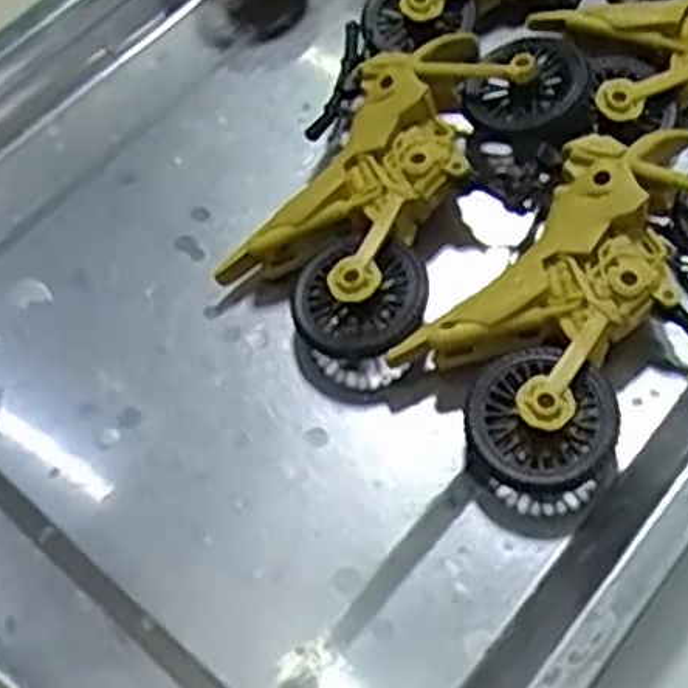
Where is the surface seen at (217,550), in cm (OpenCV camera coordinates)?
(-3.1, 5.1, 27.1)

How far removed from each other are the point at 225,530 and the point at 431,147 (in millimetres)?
120

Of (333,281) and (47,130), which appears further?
(47,130)

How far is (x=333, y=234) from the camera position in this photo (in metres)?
0.304

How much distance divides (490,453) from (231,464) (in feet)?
0.223

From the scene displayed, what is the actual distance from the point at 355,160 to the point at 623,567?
138 mm

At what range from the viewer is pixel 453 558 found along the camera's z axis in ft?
0.872

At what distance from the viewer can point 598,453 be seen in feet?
0.854

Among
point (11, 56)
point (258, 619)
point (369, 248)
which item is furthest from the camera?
point (11, 56)

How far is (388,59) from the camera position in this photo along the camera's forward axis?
1.040 feet

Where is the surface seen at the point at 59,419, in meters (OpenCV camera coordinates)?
(-0.077, 0.020, 0.293)

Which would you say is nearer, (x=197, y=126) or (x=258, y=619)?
(x=258, y=619)

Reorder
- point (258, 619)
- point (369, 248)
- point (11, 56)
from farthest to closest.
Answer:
point (11, 56) → point (369, 248) → point (258, 619)

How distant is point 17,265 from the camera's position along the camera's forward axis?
0.320 m

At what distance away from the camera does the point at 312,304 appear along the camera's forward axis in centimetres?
29.0

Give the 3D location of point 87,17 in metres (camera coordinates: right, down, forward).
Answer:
(-0.087, -0.111, 0.354)

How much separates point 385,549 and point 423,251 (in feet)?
0.288

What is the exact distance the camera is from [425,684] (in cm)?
25.2

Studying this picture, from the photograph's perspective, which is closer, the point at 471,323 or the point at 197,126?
the point at 471,323

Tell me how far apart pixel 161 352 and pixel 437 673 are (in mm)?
116

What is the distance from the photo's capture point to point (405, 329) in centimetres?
28.3

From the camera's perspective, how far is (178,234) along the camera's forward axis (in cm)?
32.0
